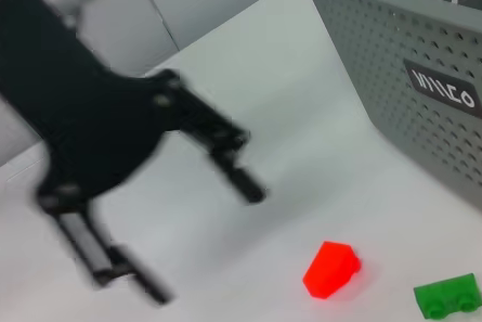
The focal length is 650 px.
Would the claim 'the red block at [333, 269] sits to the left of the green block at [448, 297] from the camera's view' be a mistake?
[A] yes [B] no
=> B
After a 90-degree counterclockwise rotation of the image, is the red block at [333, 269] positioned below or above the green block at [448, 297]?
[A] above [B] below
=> B
